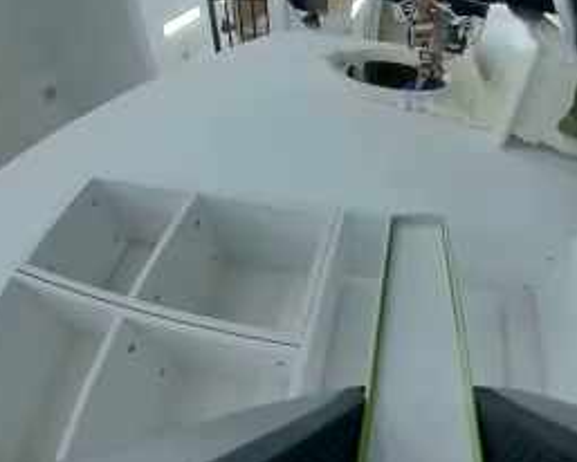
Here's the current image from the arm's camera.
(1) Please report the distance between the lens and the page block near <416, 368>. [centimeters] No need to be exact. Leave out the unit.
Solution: 10
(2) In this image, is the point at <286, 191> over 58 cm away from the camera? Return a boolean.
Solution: true
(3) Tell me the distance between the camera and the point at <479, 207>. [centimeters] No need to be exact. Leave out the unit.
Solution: 93
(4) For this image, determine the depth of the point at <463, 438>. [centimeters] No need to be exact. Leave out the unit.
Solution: 8
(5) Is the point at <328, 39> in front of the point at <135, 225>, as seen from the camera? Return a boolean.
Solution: false
